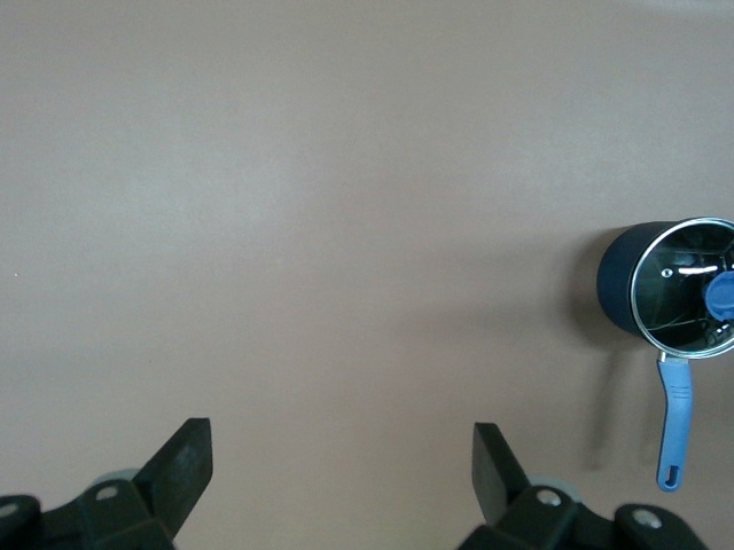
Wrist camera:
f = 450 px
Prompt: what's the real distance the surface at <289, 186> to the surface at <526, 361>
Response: 407 millimeters.

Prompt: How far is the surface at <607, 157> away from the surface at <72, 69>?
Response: 702 millimeters.

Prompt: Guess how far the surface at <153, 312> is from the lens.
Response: 599 millimeters.

